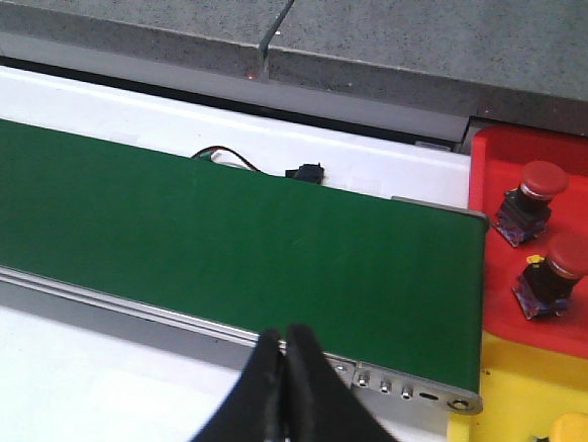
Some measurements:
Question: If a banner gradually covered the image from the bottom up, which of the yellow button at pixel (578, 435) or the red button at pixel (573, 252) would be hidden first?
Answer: the yellow button

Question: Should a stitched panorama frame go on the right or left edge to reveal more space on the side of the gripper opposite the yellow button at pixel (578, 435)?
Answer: left

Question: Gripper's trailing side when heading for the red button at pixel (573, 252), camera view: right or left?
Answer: left

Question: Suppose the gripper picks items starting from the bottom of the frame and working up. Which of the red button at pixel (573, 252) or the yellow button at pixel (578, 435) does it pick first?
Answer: the yellow button

